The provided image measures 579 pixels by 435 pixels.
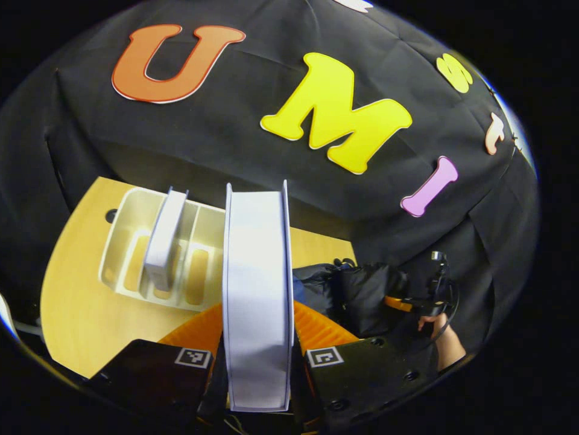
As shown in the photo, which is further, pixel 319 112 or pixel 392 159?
pixel 392 159

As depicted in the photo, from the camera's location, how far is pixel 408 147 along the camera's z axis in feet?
1.53

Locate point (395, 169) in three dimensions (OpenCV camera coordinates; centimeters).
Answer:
(34.5, -17.2, 53.0)

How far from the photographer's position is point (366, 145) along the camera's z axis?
477mm

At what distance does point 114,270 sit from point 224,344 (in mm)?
395

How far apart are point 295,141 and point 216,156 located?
215 mm

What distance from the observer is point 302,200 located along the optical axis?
0.64 meters

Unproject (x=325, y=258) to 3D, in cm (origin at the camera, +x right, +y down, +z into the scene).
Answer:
(14.0, 17.4, 70.6)

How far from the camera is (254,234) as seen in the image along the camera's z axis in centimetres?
11.8

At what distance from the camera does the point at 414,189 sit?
22.03 inches

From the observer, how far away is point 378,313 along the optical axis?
45.1 centimetres

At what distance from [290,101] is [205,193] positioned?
409 millimetres

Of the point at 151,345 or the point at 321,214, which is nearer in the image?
the point at 151,345

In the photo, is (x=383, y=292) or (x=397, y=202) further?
(x=397, y=202)

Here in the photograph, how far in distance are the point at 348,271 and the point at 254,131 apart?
53.1 cm

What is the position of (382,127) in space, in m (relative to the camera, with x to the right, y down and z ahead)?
(0.266, -0.274, 0.427)

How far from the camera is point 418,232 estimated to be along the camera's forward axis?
0.64 m

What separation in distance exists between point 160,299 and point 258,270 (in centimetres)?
38.4

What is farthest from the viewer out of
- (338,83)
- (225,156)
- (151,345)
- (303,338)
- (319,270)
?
(319,270)

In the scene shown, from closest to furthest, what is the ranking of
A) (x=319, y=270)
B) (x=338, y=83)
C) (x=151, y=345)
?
(x=151, y=345) < (x=338, y=83) < (x=319, y=270)

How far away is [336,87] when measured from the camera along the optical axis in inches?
13.34

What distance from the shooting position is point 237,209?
0.401ft

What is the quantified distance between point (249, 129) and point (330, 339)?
47.8 centimetres
